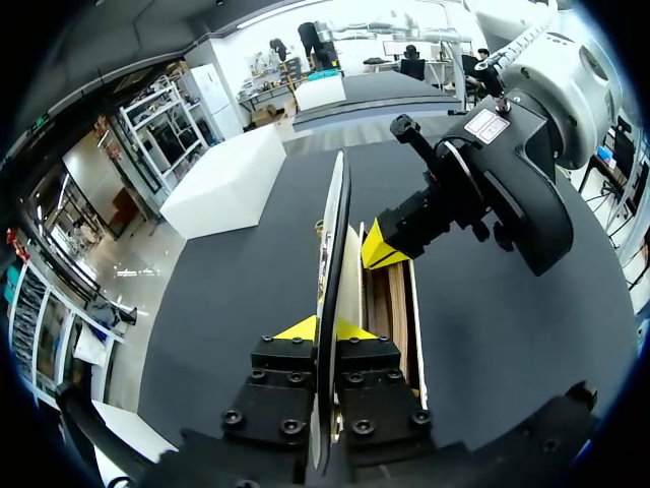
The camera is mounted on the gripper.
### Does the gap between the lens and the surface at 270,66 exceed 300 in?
No.

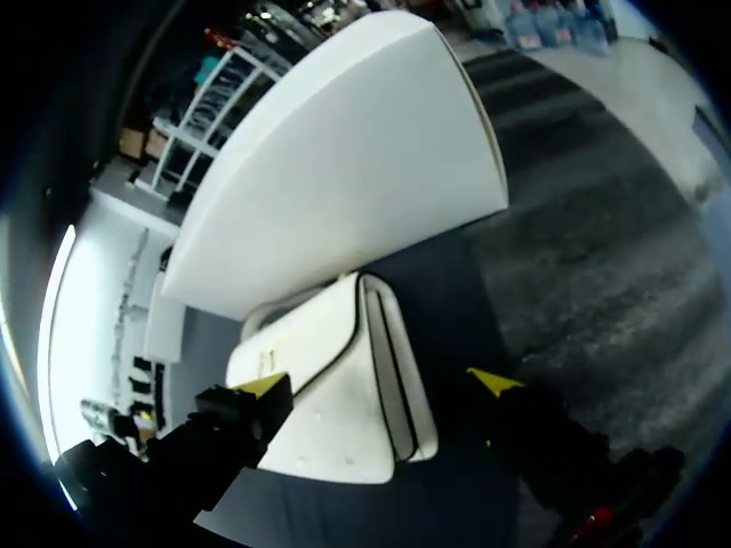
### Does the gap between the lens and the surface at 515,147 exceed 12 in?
No.

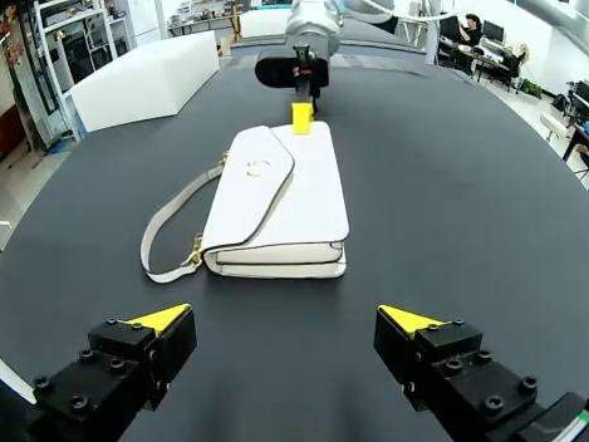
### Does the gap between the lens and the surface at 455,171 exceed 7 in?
Yes.

